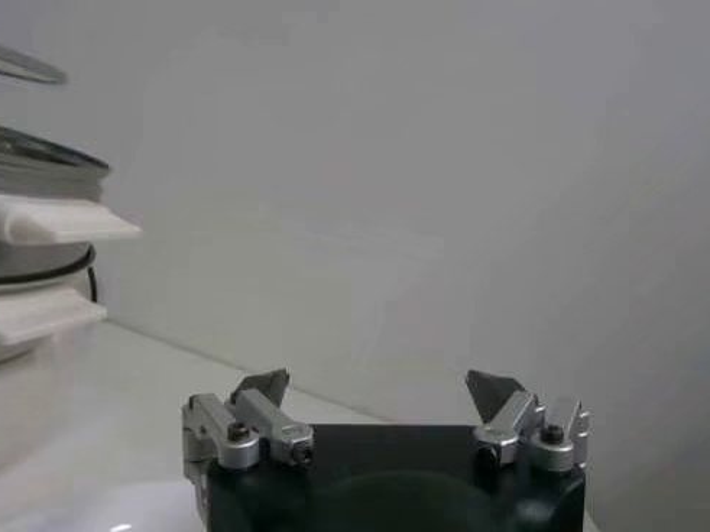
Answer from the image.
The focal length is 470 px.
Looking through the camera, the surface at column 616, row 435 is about 54 centimeters away.
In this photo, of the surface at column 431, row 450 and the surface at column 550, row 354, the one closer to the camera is the surface at column 431, row 450.
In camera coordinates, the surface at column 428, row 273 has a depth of 56 centimeters.
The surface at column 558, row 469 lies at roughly 15 centimeters from the camera.
